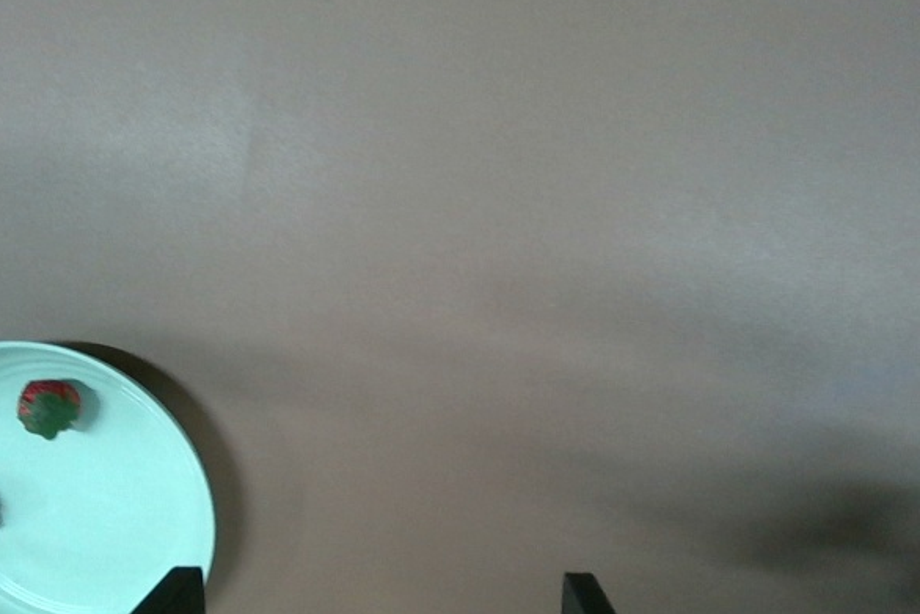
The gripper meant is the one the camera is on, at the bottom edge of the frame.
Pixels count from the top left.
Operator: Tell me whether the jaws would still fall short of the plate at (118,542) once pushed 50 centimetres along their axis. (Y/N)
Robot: N
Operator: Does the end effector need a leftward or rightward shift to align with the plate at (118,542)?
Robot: Pretty sure it's left.
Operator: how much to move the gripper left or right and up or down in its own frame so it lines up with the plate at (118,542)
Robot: You'd move 17.6 centimetres left and 5.8 centimetres down.
